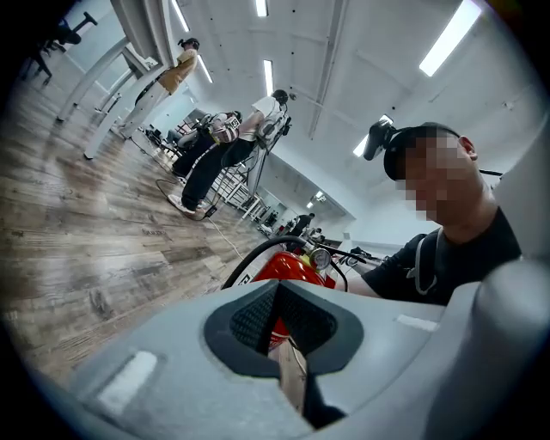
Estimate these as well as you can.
- the pressure gauge at (321, 255) camera range: 0.21 m
- the pressure gauge at (321, 255)–point (174, 296) distance: 0.51 m
- estimated depth of point (172, 284): 0.38 m
